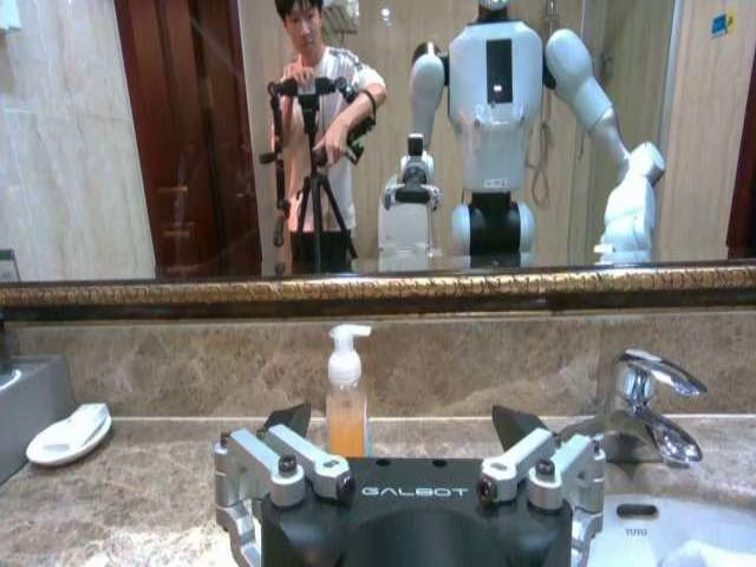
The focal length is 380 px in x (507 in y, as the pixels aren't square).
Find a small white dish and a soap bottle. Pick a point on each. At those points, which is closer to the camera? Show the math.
Small white dish: pixel (69, 432), depth ≈ 56.5 cm
Soap bottle: pixel (346, 396), depth ≈ 47.2 cm
Comparison: 47.2 < 56.5
Closer: soap bottle
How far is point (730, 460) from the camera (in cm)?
49.3
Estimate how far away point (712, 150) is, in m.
1.753
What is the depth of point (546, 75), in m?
1.168
